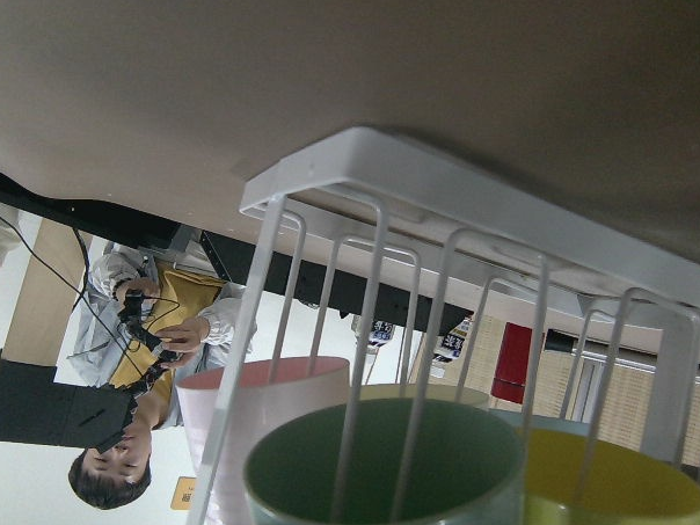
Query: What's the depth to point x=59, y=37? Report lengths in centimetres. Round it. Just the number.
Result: 13
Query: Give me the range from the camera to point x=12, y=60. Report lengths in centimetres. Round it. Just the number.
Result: 15
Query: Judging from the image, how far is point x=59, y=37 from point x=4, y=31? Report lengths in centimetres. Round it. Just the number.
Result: 2
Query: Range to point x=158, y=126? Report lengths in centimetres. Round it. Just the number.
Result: 19
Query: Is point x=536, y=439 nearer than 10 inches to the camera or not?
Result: Yes
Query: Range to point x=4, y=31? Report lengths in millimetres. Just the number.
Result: 132
